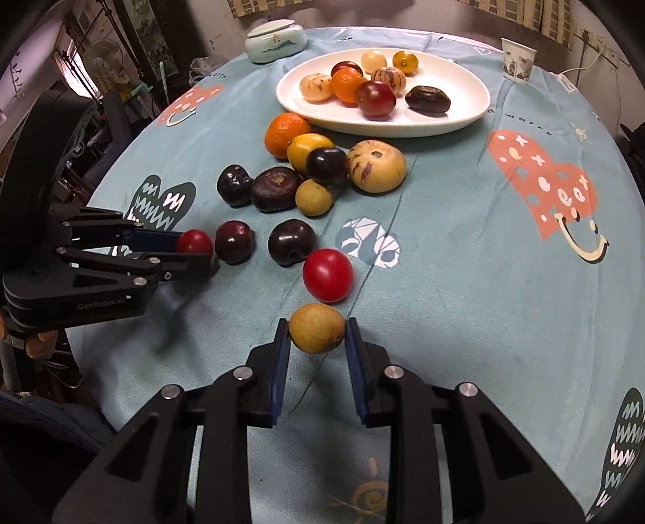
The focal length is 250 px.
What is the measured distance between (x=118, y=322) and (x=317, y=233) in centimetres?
20.7

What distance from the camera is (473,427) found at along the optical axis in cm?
4.8

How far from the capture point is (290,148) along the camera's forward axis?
18.3cm

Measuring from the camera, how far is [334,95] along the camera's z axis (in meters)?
0.250

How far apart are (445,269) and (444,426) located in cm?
10.7

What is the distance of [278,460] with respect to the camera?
0.112m

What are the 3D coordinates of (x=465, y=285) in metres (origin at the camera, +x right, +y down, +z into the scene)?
(0.094, 0.014, 0.141)

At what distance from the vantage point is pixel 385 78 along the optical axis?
0.209 meters

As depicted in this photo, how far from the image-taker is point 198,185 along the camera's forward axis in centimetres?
23.1

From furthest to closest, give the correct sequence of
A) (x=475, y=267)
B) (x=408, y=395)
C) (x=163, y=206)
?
(x=163, y=206), (x=475, y=267), (x=408, y=395)

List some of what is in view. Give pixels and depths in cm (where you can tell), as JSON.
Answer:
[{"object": "small yellow-brown fruit", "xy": [317, 333], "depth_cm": 11.4}, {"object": "paper cup", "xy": [518, 61]}]

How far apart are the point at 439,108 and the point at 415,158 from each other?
0.246ft

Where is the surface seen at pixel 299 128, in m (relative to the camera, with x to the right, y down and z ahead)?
(-0.017, -0.119, 0.194)

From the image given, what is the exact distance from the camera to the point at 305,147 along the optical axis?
0.178m

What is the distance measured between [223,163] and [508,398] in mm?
322

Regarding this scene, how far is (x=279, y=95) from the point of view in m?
0.223

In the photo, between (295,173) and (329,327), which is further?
(295,173)

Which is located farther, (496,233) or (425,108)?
(425,108)
